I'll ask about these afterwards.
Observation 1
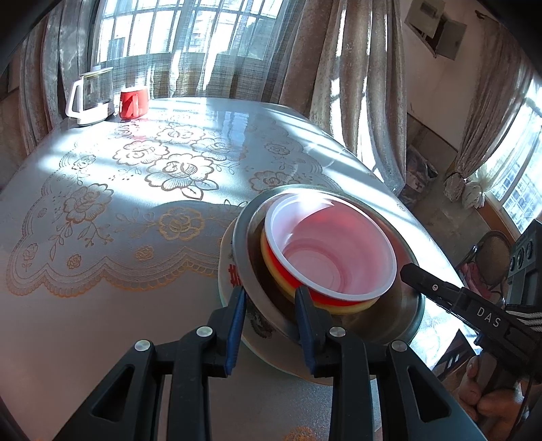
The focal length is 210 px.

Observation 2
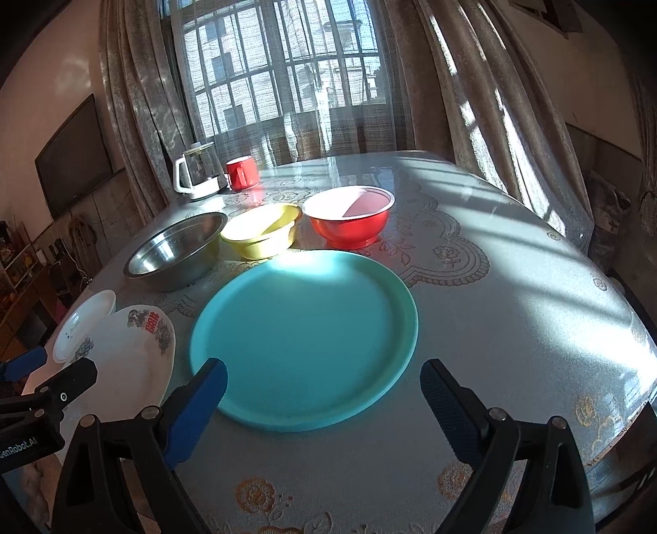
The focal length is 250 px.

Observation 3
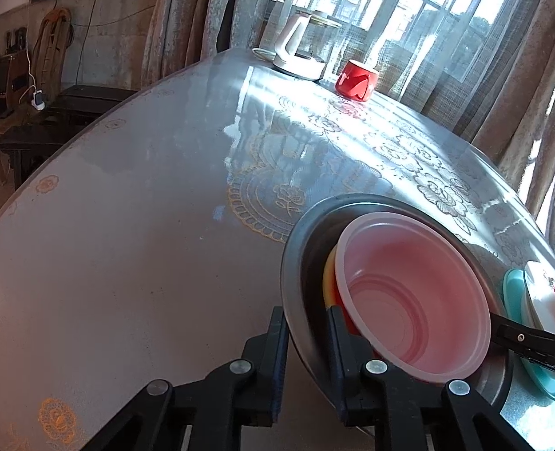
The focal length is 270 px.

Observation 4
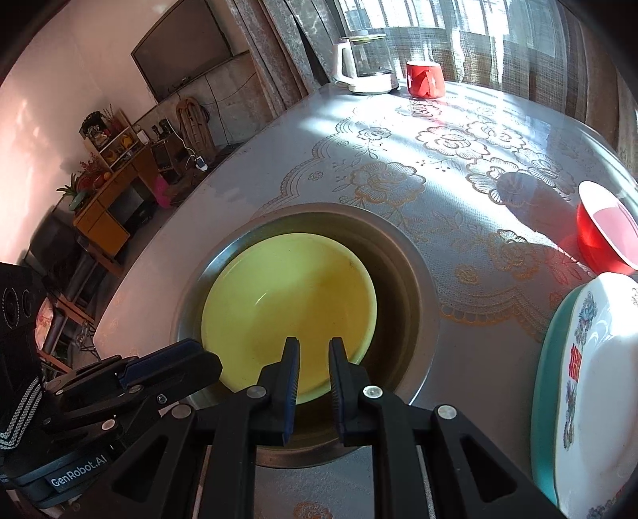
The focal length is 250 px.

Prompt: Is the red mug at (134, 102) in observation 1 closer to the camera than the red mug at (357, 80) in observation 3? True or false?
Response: True

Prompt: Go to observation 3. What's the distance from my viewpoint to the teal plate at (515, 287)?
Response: About 0.237 meters

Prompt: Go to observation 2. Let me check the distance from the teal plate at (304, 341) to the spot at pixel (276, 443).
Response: About 0.092 meters

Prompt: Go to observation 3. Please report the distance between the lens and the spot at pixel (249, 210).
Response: About 0.227 meters

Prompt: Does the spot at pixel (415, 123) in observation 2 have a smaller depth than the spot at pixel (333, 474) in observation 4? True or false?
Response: False

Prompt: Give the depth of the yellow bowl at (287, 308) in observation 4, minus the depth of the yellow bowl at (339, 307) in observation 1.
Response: 0.053 meters

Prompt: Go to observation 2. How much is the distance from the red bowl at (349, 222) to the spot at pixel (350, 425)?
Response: About 0.212 meters

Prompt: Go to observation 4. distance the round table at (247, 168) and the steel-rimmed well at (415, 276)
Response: About 0.357 meters

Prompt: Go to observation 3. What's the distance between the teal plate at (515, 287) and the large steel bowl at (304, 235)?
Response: About 0.300 meters

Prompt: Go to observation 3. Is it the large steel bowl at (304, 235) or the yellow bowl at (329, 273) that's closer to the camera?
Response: The yellow bowl

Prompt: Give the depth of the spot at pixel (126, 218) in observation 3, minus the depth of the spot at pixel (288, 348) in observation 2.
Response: -0.029 meters

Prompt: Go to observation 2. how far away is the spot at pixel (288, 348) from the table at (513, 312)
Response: About 0.221 meters

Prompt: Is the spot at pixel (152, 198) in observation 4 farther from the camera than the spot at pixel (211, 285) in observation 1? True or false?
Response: True

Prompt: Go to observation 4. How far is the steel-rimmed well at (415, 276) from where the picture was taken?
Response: About 0.127 meters

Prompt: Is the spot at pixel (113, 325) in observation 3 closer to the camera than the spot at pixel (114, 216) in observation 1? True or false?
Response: True

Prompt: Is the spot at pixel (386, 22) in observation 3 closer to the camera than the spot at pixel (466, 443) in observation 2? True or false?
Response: False

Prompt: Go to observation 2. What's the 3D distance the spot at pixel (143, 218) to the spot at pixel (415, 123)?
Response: About 1.537 meters

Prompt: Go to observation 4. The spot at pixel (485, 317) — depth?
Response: About 0.149 meters

